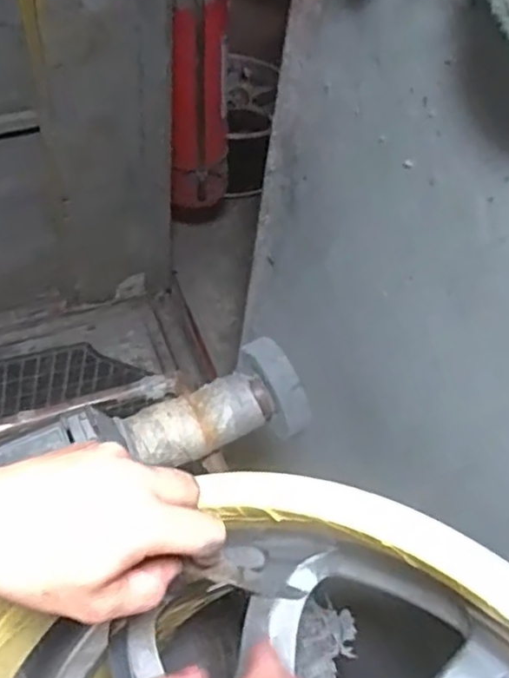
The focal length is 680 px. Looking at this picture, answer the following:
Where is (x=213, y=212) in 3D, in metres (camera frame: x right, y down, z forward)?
(-0.114, -0.333, 1.778)

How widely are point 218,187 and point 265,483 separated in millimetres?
1141

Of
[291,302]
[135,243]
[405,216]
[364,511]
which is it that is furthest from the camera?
[135,243]

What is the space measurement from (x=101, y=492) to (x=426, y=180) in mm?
429

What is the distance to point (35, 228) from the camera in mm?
1378

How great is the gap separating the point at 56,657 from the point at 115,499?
249mm

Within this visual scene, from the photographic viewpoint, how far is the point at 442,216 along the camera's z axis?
2.005ft

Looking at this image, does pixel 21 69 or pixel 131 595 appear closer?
pixel 131 595

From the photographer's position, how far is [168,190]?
1.410 m

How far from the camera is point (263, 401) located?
2.143 ft

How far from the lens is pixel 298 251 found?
2.828ft

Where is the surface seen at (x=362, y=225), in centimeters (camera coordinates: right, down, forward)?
(11.0, -11.9, 72.7)

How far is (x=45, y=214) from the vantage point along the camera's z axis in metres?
1.360

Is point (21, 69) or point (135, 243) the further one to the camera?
point (135, 243)

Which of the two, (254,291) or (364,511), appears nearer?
(364,511)

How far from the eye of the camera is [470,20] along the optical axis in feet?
1.729

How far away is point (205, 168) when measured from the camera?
55.47 inches

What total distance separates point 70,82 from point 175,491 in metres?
1.026

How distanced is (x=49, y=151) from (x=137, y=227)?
26.4 cm

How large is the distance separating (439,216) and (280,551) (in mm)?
333

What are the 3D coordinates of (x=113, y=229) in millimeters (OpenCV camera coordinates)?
(-308, -237, 1439)

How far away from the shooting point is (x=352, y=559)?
42.2cm

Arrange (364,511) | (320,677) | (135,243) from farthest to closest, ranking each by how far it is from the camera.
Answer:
(135,243)
(320,677)
(364,511)
